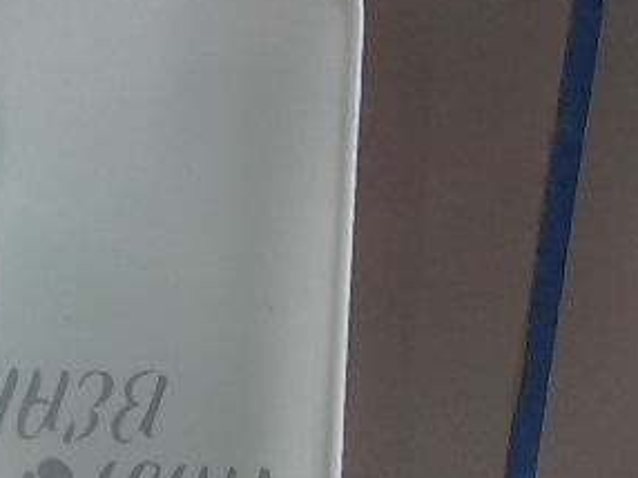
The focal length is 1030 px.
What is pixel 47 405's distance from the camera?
13.48 inches

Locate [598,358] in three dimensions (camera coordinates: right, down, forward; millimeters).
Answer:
(92, 39, 336)

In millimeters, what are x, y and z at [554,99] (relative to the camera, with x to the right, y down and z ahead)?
(76, -45, 330)

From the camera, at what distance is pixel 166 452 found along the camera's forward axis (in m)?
0.342

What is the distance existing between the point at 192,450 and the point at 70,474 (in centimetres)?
4.1

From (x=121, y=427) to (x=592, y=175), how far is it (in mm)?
174

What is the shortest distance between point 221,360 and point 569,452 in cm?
11.8

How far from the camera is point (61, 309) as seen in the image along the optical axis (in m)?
0.340

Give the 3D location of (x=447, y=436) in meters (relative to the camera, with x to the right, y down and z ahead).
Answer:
(0.042, 0.065, 0.339)

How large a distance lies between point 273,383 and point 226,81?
0.099 meters

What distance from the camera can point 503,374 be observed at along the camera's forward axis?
33.7 cm

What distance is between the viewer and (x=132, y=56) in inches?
13.13

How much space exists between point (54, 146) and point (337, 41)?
98 mm

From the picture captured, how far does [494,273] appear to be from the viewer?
335 millimetres

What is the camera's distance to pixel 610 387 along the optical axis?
336 millimetres

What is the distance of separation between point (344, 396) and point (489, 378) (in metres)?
0.048

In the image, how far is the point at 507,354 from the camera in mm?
336

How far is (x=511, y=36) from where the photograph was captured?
1.080ft
